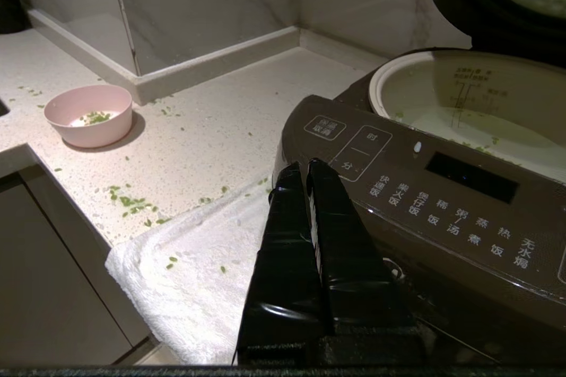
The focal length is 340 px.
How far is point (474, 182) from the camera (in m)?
0.172
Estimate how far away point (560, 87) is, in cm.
34.3
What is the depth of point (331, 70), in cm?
70.9
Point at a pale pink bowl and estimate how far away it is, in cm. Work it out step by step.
Location: (105, 97)
Edge pixels: (48, 121), (131, 112)
Size in pixels = sqrt((131 - 48)^2 + (121 - 112)^2) = 83 px
True size ≈ 11.9 cm
Depth = focal length * true size / size in pixels = 340 * 11.9 / 83 = 48.7 cm
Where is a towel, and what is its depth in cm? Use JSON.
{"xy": [181, 269], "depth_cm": 34.8}
